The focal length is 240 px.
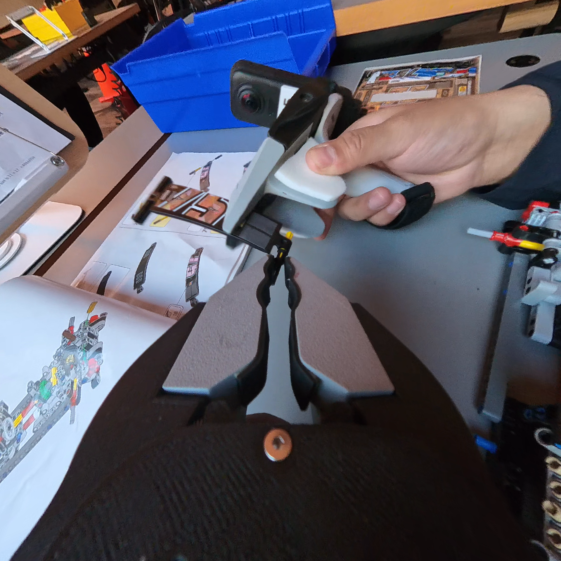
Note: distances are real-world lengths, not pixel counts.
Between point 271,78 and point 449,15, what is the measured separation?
361mm

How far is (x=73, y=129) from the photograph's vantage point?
1.001 feet

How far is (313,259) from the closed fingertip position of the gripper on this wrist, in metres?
0.07

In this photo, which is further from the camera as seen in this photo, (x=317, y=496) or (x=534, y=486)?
(x=534, y=486)

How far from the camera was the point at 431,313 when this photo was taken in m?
0.17

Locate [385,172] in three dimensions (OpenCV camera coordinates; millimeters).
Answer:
(79, -82, 177)

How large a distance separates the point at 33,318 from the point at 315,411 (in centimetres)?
22.9

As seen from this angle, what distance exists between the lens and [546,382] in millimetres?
136

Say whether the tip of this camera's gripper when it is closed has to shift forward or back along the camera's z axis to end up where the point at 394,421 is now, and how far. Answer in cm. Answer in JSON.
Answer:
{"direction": "back", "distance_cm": 9.5}

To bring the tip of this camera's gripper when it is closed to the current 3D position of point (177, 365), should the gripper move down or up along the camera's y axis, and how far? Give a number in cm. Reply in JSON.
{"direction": "down", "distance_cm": 4.0}

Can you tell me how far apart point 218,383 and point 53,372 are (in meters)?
0.18

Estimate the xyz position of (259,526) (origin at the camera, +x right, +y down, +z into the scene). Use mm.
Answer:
(-3, 41, 40)

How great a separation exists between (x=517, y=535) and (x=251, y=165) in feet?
0.55

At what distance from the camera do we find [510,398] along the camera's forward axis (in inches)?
5.11

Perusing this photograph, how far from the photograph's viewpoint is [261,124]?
0.765 feet

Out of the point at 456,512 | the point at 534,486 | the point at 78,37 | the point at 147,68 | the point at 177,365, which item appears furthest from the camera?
the point at 78,37

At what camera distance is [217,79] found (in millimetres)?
322

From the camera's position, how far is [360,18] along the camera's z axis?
14.62 inches

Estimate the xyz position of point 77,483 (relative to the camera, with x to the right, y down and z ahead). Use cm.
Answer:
(-4.1, 4.1, 4.7)

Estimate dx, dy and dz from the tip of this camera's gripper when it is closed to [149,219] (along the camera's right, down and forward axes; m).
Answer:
(-0.164, -0.061, 0.142)

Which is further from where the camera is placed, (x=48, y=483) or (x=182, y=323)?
(x=48, y=483)

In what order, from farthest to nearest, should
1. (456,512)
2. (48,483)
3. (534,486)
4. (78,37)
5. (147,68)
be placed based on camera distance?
(78,37) → (147,68) → (48,483) → (534,486) → (456,512)

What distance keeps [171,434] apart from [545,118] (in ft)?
0.86

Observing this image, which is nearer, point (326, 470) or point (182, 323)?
point (326, 470)

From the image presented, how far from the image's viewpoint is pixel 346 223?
23.0 centimetres

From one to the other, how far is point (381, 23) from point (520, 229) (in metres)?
0.42

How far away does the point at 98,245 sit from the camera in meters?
0.30
